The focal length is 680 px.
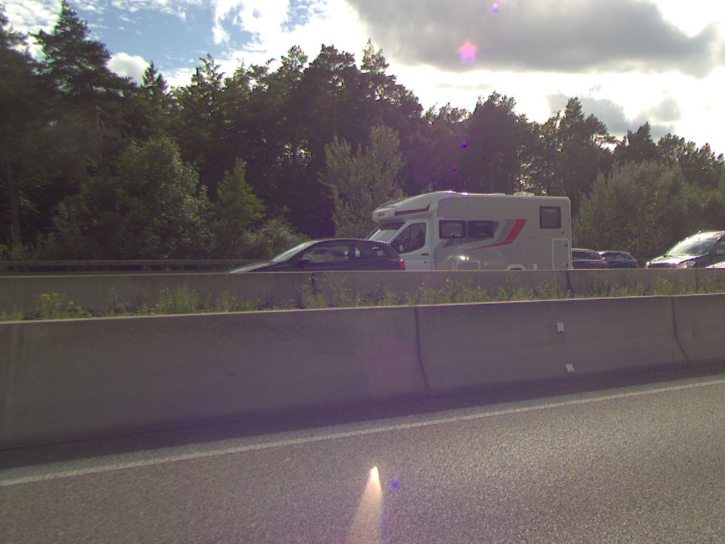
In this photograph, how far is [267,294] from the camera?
23.4 feet

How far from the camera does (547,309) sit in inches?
281

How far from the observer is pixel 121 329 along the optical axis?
5.45 m

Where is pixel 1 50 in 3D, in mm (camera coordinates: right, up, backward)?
(-22832, 13649, -45964)

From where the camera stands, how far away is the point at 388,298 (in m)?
6.80

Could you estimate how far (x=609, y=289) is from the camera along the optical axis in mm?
7838

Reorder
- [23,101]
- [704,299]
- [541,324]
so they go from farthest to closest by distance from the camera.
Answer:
[23,101], [704,299], [541,324]

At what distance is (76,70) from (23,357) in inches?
1881

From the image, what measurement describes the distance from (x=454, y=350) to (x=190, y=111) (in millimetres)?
51438

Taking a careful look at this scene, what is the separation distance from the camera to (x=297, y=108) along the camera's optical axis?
53795 mm

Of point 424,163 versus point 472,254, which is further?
point 424,163

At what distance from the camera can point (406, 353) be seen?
645 centimetres

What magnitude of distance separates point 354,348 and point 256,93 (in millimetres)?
47857

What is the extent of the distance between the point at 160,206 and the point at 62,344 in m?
29.8

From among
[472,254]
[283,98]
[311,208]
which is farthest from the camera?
[311,208]

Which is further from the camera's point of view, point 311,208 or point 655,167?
point 311,208

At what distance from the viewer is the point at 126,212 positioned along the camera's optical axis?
115ft

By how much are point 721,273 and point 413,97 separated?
5704 centimetres

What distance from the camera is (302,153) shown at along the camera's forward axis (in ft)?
193

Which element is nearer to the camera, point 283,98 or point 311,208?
point 283,98

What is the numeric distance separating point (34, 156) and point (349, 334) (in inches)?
1828

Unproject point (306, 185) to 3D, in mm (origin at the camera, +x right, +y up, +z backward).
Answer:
(-5163, 7984, -66162)

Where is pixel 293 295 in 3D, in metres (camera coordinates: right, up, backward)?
(-0.69, -0.23, -7.17)
